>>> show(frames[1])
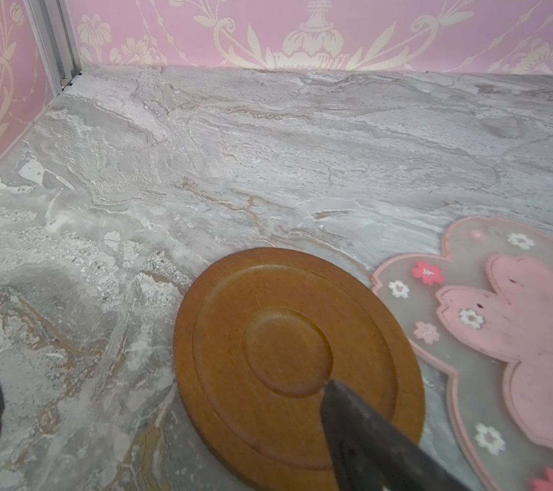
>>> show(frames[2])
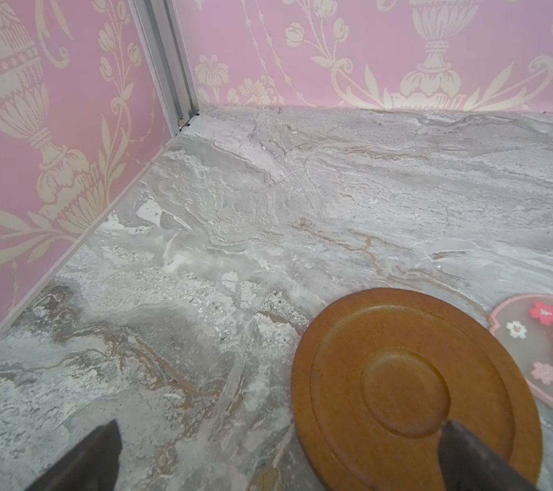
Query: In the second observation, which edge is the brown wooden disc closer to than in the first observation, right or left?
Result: right
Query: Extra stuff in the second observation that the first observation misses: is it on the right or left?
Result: left
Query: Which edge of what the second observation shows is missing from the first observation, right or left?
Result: left
